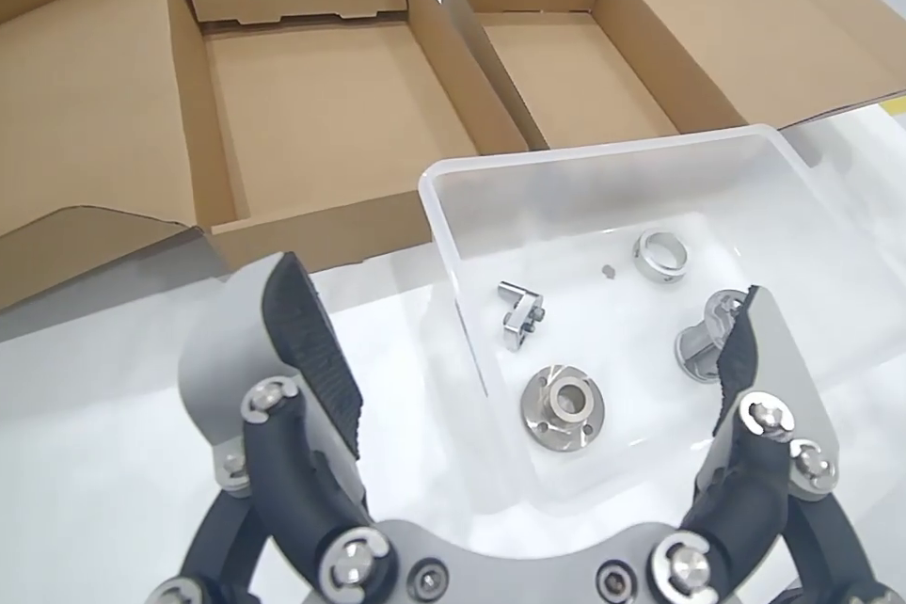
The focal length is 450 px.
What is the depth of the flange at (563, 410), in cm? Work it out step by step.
Real span ~ 5.7 cm
Opposite edges: (531, 378), (593, 440)
Span in pixels = sqrt((593 - 531)**2 + (440 - 378)**2) = 88 px
Depth = focal length * real span / span in pixels = 450 * 5.7 / 88 = 29.1 cm
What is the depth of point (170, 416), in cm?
26.5
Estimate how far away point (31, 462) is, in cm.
23.7
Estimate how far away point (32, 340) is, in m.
0.270
